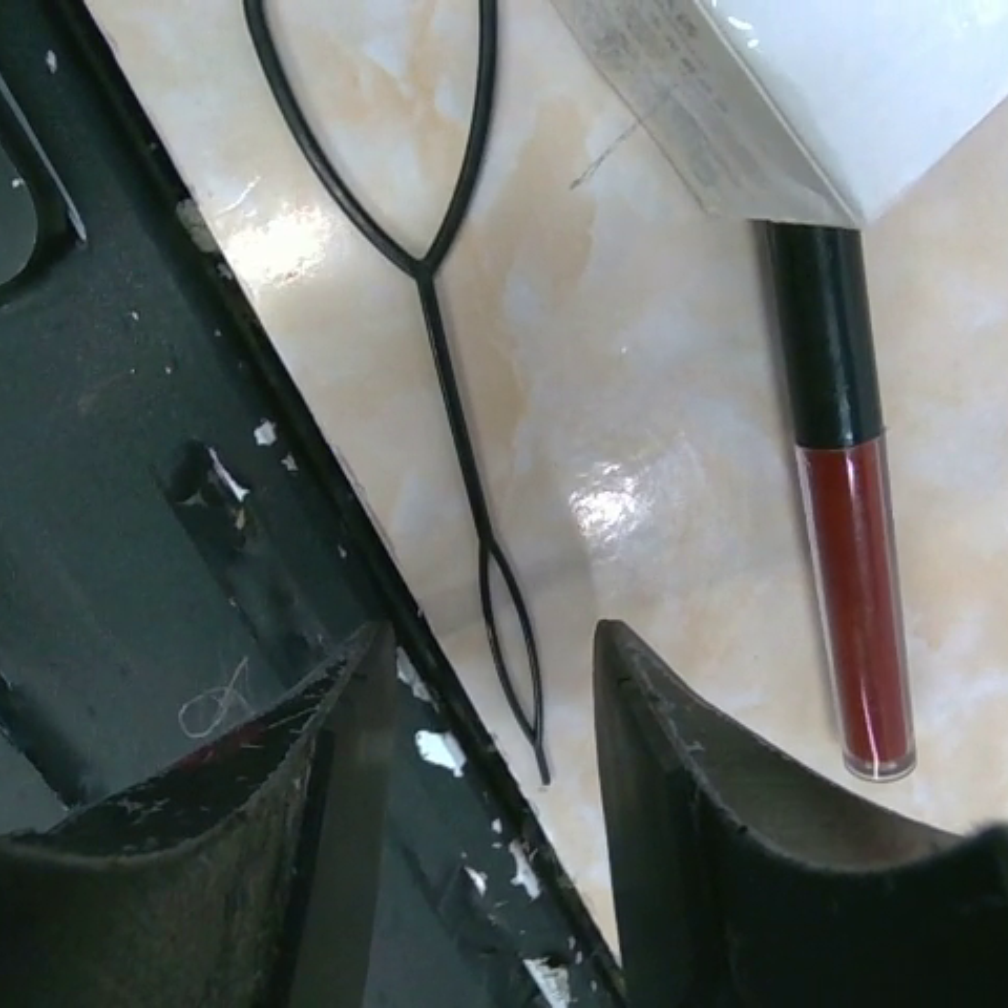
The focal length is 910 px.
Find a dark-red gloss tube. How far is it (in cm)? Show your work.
Pixel: (811, 253)
Edges: (806, 505), (889, 495)
Span in the image = sqrt((889 - 806)**2 + (505 - 495)**2) = 84 px
Real span ~ 1.3 cm
Depth = focal length * real span / span in the image = 910 * 1.3 / 84 = 14.1 cm
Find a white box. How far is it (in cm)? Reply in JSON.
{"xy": [805, 99], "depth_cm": 8.7}
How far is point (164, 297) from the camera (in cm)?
12.9
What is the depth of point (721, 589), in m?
0.159
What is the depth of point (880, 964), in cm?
4.3
